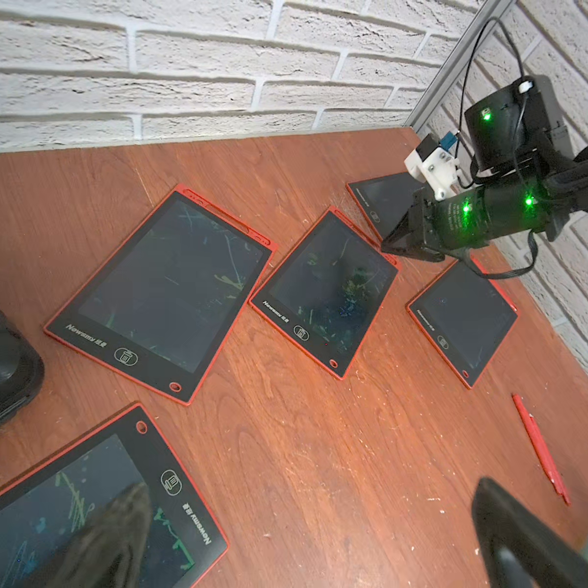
Q: Verify: width of the tablet near (150, 317) > 8 inches? (Y/N)
A: N
Q: What is the depth value of the red stylus? Round it. Tell me briefly.
A: Relative to the camera, the red stylus sits at a depth of 18 inches.
Q: Estimate the physical length of the tablet near (150, 317) from the picture. Round it. Tell me briefly.
A: Measured along its longest side, the tablet near (150, 317) is about 9 inches.
